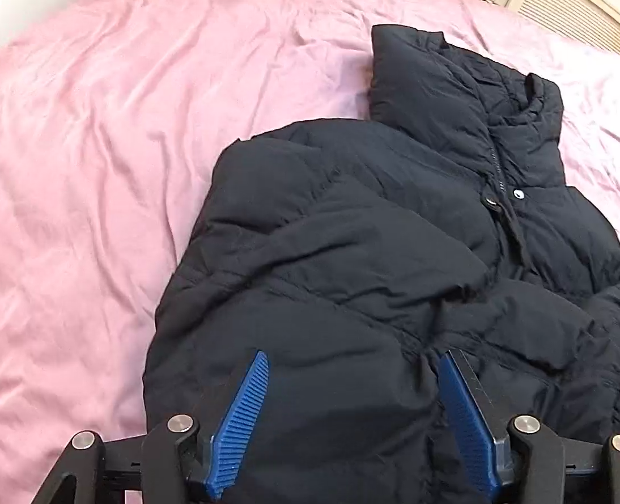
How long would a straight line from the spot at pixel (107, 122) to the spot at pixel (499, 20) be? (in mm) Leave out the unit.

1011

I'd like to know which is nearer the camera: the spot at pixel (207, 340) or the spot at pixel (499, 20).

spot at pixel (207, 340)

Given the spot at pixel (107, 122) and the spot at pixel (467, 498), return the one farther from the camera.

spot at pixel (107, 122)

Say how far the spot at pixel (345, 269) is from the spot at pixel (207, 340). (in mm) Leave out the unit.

95

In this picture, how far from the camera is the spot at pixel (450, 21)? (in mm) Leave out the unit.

647

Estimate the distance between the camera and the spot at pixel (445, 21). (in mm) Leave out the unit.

635

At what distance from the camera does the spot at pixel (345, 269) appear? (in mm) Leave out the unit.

215

